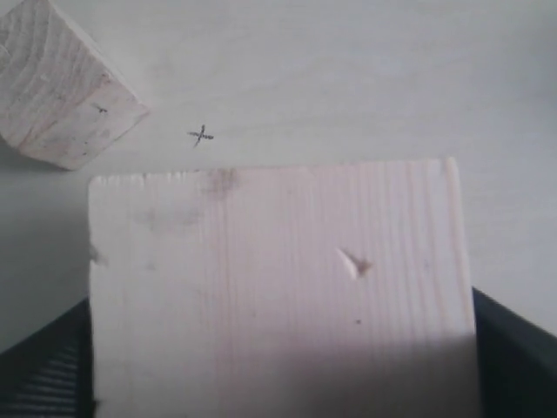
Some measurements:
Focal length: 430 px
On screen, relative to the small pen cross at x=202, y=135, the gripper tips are lower.
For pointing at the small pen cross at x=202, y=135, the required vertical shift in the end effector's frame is up.
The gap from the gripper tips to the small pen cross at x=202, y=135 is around 86 millimetres.
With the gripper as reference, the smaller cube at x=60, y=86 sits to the left.
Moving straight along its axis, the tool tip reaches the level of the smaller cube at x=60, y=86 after 40 millimetres.
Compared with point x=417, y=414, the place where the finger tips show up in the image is higher.
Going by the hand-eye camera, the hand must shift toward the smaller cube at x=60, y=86 up.
